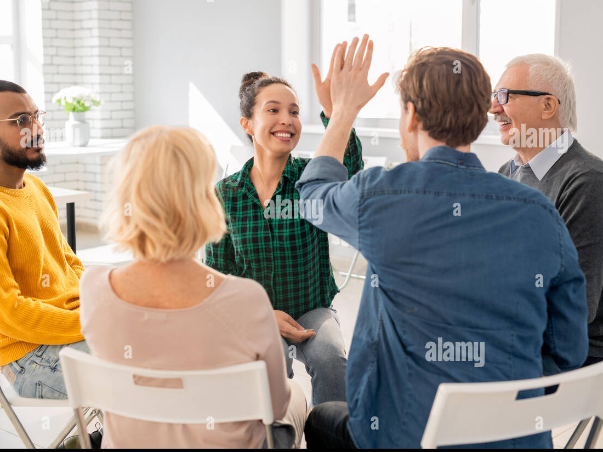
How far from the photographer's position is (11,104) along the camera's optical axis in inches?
91.6

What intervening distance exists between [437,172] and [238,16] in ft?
16.3

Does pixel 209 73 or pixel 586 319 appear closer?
pixel 586 319

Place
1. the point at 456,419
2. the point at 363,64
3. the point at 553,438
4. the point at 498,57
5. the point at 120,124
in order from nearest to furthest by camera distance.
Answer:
the point at 456,419
the point at 363,64
the point at 553,438
the point at 498,57
the point at 120,124

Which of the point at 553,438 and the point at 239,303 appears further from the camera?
the point at 553,438

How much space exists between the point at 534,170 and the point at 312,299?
2.68 ft

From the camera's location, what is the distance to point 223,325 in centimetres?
140

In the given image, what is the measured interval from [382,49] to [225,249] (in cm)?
355

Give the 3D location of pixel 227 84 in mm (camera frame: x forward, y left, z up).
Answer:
(6186, 643, 1228)

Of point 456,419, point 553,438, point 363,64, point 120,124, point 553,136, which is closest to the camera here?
point 456,419

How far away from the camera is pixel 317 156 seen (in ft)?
5.42

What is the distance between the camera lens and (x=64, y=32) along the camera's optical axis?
6867 mm

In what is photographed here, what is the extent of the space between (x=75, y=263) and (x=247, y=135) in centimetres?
76

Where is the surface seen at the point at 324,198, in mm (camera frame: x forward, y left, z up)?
(1541, -49, 60)

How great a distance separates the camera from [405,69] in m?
1.51

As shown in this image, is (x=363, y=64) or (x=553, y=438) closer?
(x=363, y=64)

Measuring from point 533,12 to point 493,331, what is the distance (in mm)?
3874

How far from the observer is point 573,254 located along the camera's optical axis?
1411 millimetres

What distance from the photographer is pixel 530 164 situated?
2224 millimetres

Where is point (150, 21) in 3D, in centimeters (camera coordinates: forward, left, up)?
(682, 144, 196)

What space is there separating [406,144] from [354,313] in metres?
3.03

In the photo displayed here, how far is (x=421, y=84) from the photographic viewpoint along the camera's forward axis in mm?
1457

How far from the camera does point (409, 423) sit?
1429mm
